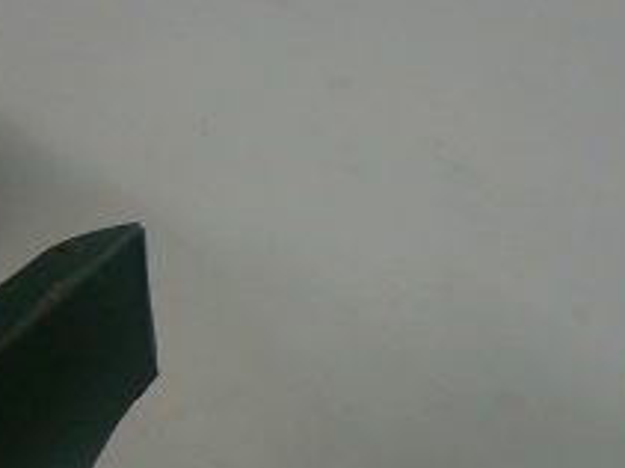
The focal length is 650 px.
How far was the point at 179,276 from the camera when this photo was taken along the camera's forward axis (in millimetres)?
241

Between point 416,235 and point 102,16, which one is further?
point 102,16

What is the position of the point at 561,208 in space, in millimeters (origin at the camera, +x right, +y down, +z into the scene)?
(100, -10, 247)

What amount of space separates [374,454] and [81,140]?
0.607 feet

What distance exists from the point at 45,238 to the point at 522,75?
22.0 centimetres

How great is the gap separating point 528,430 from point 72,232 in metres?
0.180

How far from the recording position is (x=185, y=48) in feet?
1.071

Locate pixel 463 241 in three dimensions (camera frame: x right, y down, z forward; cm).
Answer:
(5.8, 0.3, 24.2)

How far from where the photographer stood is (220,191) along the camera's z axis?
10.47 inches

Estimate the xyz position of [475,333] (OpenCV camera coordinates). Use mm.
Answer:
(56, 34, 217)

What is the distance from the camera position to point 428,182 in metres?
0.261

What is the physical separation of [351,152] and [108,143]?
10.4 cm

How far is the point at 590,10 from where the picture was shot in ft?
1.082

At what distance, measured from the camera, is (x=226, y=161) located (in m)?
0.276

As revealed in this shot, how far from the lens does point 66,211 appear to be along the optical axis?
265 millimetres

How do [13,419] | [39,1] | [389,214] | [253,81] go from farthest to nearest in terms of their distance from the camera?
[39,1] → [253,81] → [389,214] → [13,419]

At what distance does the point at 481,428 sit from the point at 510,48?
7.79 inches

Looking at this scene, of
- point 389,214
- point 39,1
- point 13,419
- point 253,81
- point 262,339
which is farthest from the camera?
point 39,1

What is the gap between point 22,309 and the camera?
0.235 ft

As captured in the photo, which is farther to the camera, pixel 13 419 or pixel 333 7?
pixel 333 7

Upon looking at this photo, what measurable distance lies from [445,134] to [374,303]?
0.302 feet

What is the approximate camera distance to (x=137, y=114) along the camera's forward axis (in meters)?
0.298

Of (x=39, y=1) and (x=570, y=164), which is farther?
(x=39, y=1)
